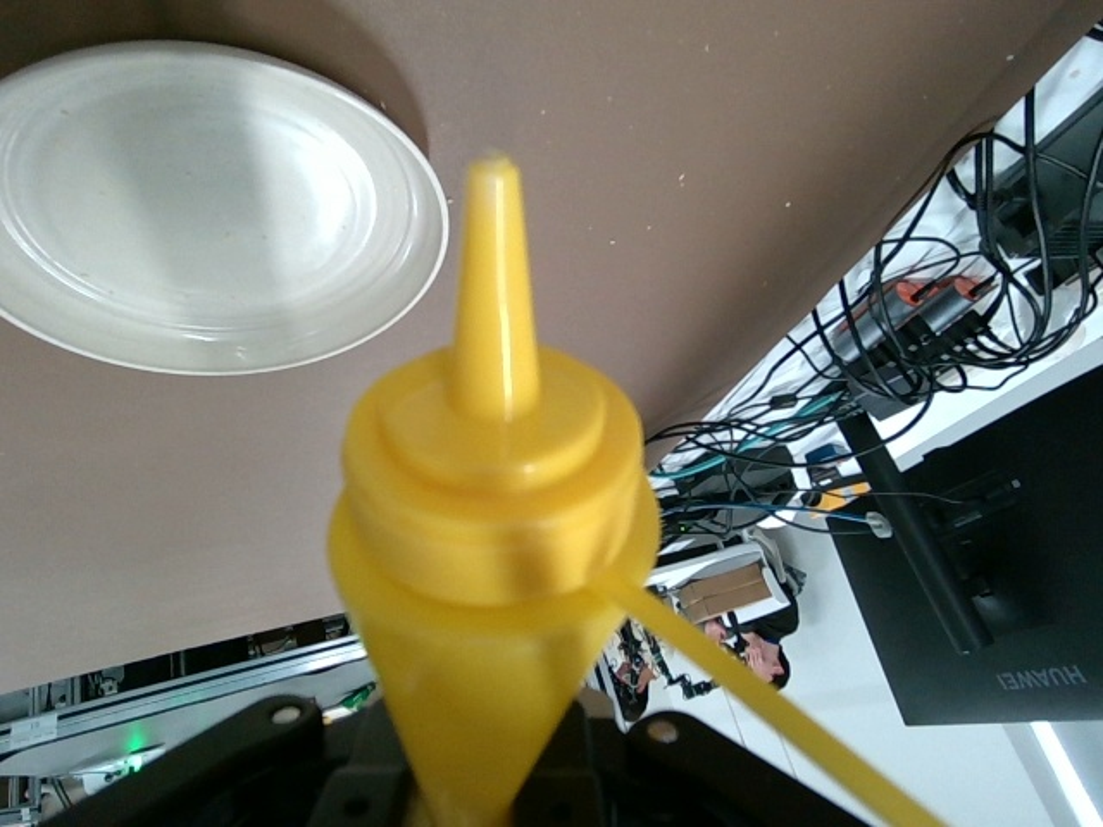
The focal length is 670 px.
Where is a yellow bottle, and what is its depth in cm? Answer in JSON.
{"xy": [500, 491], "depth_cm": 8.1}
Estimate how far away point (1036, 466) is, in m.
0.710
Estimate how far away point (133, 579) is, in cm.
66.2
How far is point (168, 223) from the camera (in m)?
0.297
